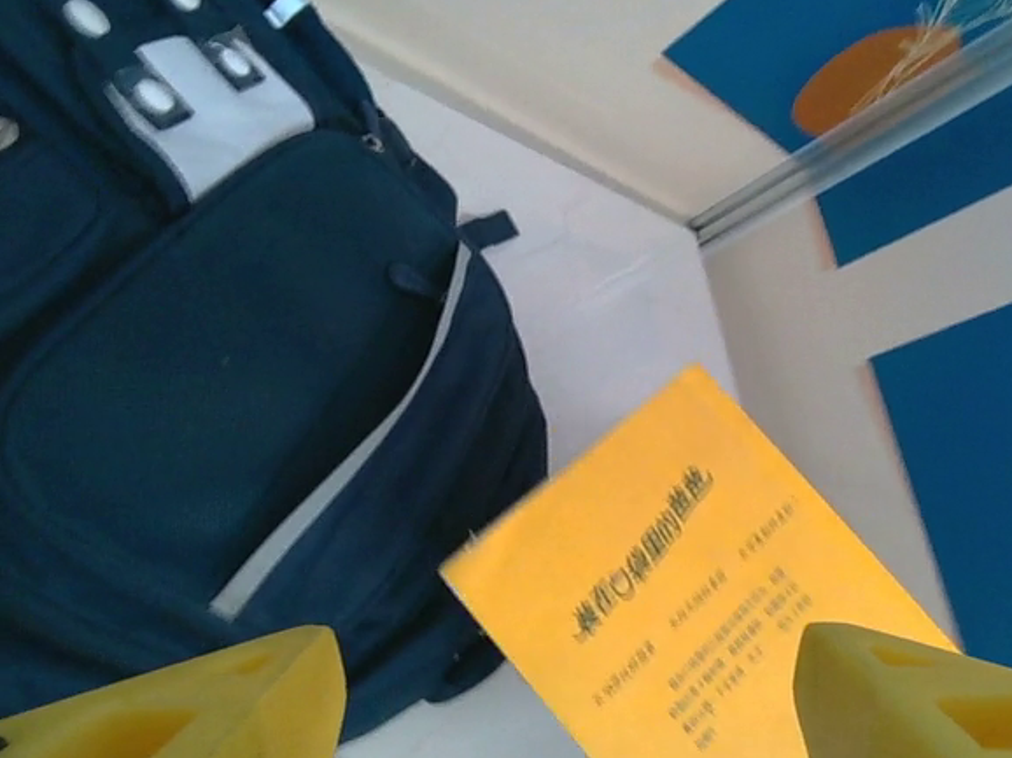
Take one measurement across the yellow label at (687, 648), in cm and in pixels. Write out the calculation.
Real size ≈ 13.7 cm
Endpoints: (576, 739), (843, 522)
Apparent size = √((843 − 576)² + (739 − 522)²) = 344 px
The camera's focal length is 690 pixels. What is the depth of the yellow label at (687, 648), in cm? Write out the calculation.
Distance from the camera = focal length × real size ÷ apparent size = 690 × 13.7 ÷ 344 = 27.5 cm
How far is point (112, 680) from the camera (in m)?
0.243
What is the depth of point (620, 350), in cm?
63.4
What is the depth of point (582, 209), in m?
0.671
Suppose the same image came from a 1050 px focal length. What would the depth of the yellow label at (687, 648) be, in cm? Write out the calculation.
Distance from the camera = focal length × real size ÷ apparent size = 1050 × 13.7 ÷ 344 = 41.8 cm
